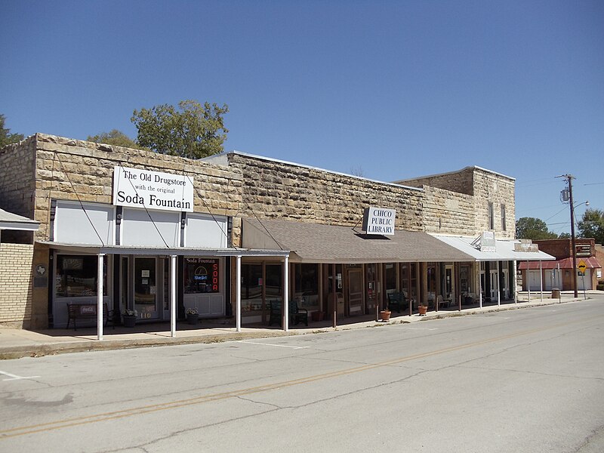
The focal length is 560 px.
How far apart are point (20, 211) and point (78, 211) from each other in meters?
1.58

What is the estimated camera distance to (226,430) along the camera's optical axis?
6.72 metres

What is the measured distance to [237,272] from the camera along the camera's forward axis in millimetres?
17953

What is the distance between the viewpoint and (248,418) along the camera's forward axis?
7.28m

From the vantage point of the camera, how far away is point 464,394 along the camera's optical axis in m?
8.83

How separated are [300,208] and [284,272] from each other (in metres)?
4.84

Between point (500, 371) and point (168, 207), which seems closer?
point (500, 371)

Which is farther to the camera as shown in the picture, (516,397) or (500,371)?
(500,371)

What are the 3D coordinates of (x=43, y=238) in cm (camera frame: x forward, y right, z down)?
(1533, -713, 34)

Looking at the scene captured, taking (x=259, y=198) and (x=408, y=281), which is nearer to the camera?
(x=259, y=198)

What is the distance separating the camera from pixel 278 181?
72.1 ft

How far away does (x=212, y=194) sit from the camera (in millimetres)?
19688

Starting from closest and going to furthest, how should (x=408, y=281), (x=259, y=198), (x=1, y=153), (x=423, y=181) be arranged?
1. (x=1, y=153)
2. (x=259, y=198)
3. (x=408, y=281)
4. (x=423, y=181)

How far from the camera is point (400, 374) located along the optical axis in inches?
418

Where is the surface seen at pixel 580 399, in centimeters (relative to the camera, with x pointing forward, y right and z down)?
(862, 433, 269)

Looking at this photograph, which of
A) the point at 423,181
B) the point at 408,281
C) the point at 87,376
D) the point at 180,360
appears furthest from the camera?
the point at 423,181

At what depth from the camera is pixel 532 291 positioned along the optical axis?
189 feet

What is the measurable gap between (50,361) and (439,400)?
27.4ft

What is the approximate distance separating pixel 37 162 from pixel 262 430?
11.7 m

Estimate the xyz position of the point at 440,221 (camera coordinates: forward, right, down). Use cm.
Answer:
(3153, 786, -28)

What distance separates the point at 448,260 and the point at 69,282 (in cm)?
1700

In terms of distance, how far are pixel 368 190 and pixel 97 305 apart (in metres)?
14.5

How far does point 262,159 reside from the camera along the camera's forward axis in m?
21.5
